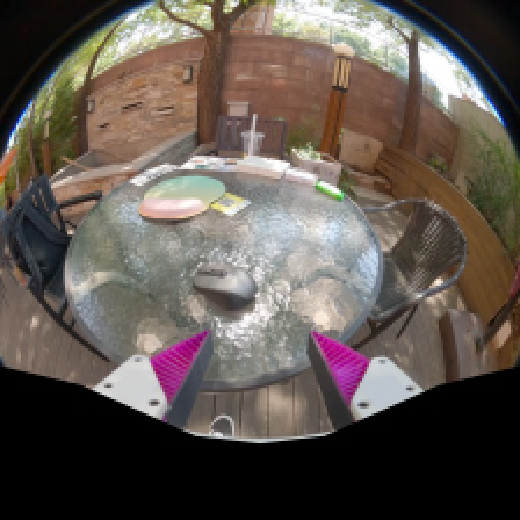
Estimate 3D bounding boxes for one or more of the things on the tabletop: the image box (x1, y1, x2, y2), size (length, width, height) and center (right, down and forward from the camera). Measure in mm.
1. black computer mouse: [193, 265, 258, 311]; [86, 50, 36]; [-48, 37, 275] mm

